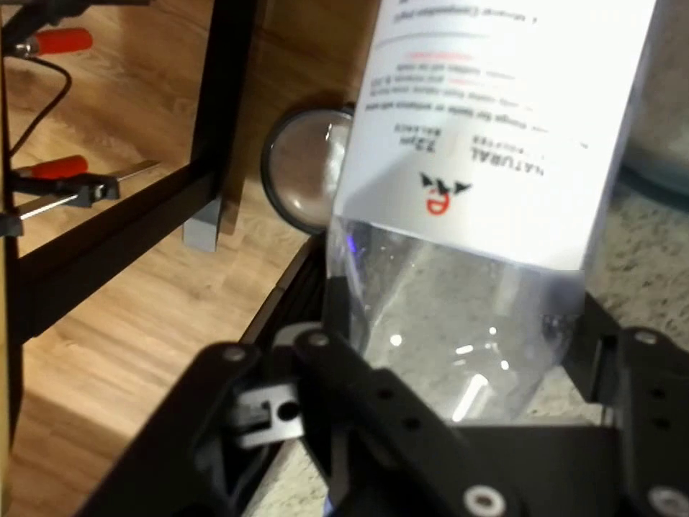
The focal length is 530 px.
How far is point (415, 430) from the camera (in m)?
0.086
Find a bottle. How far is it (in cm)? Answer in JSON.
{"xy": [502, 78], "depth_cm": 12.6}
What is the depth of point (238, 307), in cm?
141.9
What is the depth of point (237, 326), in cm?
144.6
